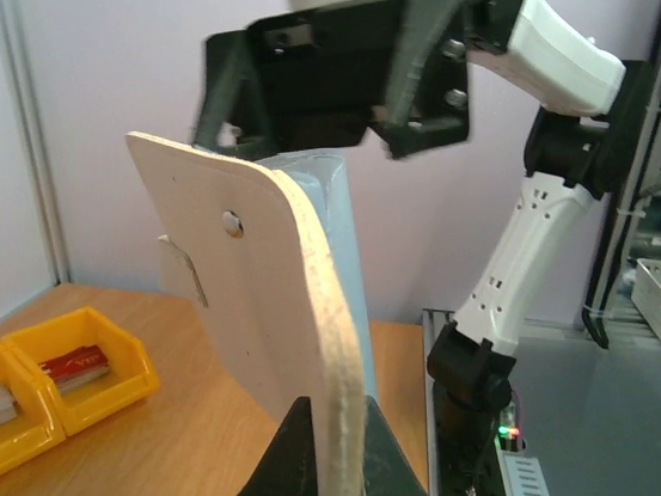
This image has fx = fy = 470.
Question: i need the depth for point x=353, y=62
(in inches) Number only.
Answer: 8.8

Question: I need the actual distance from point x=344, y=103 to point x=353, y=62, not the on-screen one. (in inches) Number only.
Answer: 0.8

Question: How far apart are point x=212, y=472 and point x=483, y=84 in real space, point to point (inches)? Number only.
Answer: 25.3

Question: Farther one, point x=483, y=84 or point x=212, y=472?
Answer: point x=483, y=84

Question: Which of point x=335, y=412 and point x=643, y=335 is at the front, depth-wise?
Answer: point x=335, y=412

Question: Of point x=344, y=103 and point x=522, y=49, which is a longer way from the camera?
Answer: point x=522, y=49

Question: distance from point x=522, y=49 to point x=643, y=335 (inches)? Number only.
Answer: 26.4

